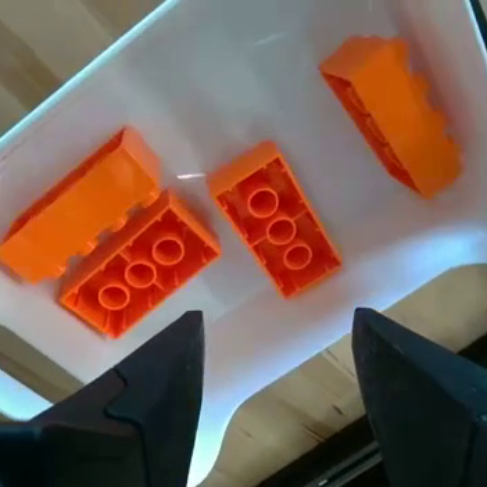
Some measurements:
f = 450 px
<question>In a horizontally flipped copy of this photo, is the red-orange block at pixel (375, 85) to the right or left of the red-orange studded plastic brick at pixel (254, 188)?</question>
<answer>left</answer>
<question>Which side of the red-orange block at pixel (375, 85), right or left in the camera view, faces away from the red-orange studded plastic brick at pixel (254, 188)?</question>
<answer>right</answer>
<question>In top-left-origin pixel coordinates, would checking whether the y of the red-orange block at pixel (375, 85) is below the y of the red-orange studded plastic brick at pixel (254, 188) numerically return true?</question>
<answer>yes</answer>
